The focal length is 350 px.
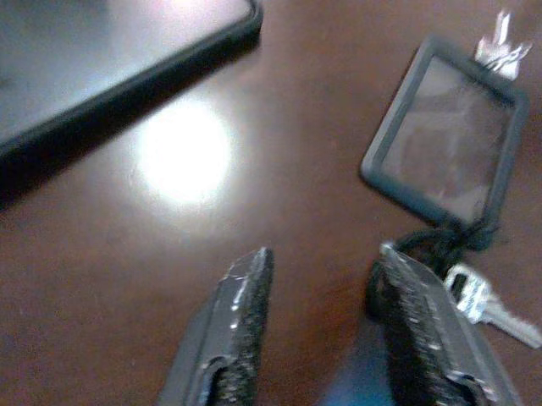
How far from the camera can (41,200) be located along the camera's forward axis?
0.11 m

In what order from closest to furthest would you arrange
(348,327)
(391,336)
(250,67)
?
(391,336), (348,327), (250,67)

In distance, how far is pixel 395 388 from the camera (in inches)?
3.12

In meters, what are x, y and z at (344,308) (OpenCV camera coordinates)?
(0.024, 0.037, 0.120)

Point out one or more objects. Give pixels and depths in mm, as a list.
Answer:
- key [491, 305]: 127 mm

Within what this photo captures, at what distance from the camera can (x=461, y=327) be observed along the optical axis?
0.231ft

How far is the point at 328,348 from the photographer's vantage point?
0.372ft

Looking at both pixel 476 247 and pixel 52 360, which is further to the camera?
pixel 476 247

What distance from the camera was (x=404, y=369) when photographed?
0.247ft

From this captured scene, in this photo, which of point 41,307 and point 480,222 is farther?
point 480,222

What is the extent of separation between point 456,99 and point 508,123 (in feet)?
0.10

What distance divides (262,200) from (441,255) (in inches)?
2.82

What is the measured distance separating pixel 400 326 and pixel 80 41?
14.2 centimetres

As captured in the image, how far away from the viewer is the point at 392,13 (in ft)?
0.61

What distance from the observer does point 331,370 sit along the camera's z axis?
0.11m

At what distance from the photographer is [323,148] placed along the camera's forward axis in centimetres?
14.7

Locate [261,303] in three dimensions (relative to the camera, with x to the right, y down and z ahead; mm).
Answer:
(-3, 26, 88)

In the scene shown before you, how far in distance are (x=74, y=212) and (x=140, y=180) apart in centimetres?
2.3
